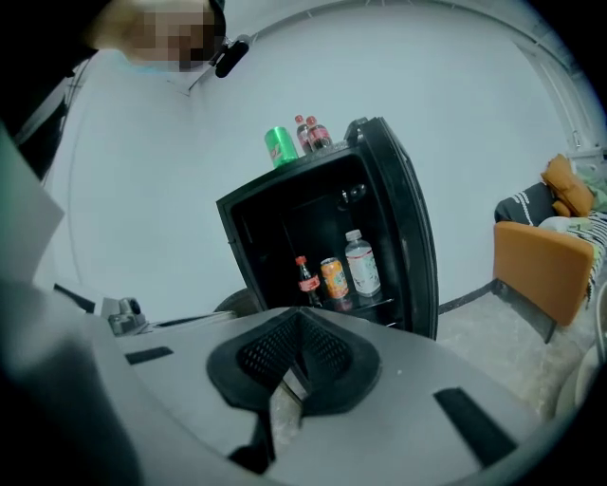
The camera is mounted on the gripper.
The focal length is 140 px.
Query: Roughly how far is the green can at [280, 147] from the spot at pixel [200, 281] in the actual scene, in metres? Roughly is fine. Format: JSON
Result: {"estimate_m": 0.87}
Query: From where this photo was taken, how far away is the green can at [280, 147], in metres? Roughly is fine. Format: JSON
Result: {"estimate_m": 0.29}
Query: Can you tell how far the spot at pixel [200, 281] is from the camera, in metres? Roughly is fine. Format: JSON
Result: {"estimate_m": 0.75}
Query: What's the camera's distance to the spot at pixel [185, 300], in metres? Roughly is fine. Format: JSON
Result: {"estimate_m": 0.63}
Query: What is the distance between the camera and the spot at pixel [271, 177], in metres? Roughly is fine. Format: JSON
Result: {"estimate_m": 0.28}
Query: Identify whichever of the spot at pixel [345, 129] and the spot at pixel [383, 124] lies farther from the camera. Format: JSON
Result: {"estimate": "spot at pixel [345, 129]"}
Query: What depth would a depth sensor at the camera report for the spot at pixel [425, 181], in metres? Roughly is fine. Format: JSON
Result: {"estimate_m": 0.60}
